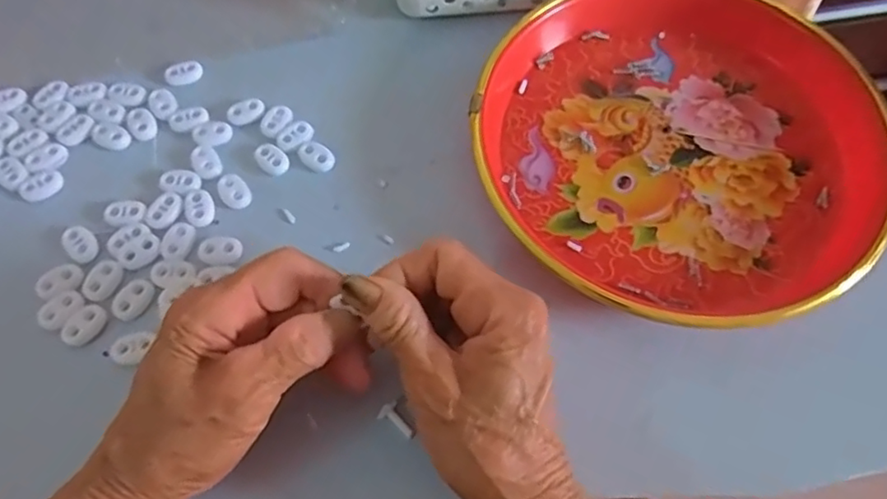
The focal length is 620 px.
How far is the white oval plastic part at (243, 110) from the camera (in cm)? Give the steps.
Opposite edges: (226, 118), (265, 105)
True size ≈ 2.4 cm
Size in pixels = √((265 − 226)² + (118 − 105)²) = 41 px
Distance = focal length × true size ÷ size in pixels = 620 × 2.4 ÷ 41 = 36.3 cm
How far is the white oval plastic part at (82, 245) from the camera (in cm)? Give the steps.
Opposite edges: (80, 225), (80, 264)
True size ≈ 2.0 cm
Size in pixels = 264 − 225 = 39 px
Distance = focal length × true size ÷ size in pixels = 620 × 2.0 ÷ 39 = 31.8 cm
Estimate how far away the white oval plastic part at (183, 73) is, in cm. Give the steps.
Opposite edges: (163, 78), (203, 70)
True size ≈ 2.5 cm
Size in pixels = √((203 − 163)² + (78 − 70)²) = 41 px
Distance = focal length × true size ÷ size in pixels = 620 × 2.5 ÷ 41 = 37.8 cm
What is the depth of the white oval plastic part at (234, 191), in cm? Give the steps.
Opposite edges: (234, 174), (234, 209)
True size ≈ 2.0 cm
Size in pixels = 209 − 174 = 35 px
Distance = focal length × true size ÷ size in pixels = 620 × 2.0 ÷ 35 = 35.4 cm
